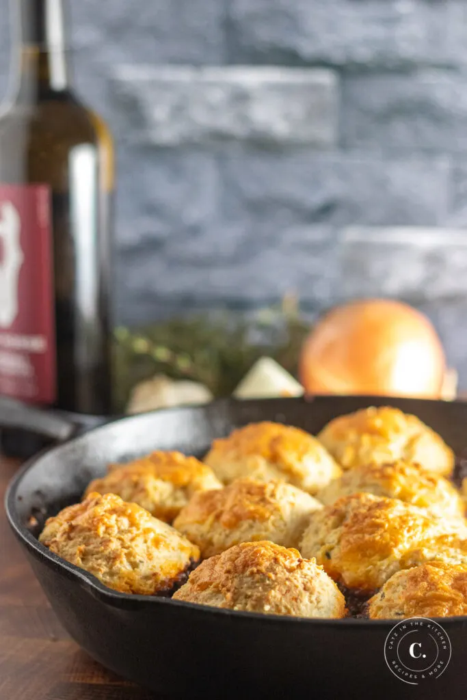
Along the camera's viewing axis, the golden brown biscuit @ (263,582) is 48.3 cm out.
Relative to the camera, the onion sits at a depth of 82.4 cm.
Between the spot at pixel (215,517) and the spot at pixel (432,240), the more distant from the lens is the spot at pixel (432,240).
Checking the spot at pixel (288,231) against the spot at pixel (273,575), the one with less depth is the spot at pixel (273,575).
